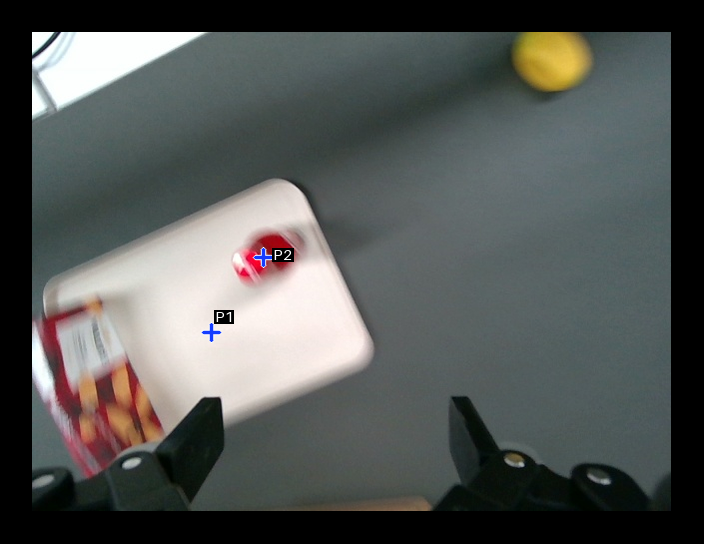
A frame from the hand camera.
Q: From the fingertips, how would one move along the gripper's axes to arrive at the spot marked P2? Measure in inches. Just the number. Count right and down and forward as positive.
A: [-3.4, -1.5, 9.5]
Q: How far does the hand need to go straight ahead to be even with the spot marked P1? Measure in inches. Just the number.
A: 13.8
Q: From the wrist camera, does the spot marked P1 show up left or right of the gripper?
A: left
